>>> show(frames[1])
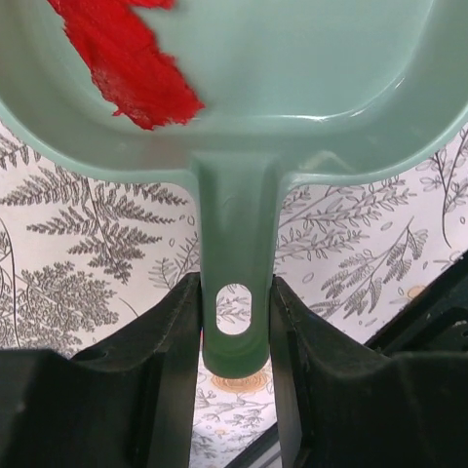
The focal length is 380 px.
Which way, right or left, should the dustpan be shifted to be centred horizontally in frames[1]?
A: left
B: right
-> A
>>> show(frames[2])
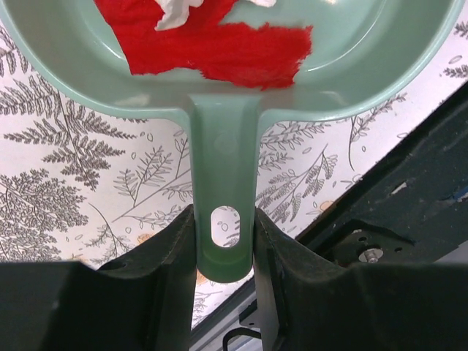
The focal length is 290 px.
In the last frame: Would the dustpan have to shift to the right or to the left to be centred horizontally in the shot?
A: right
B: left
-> B
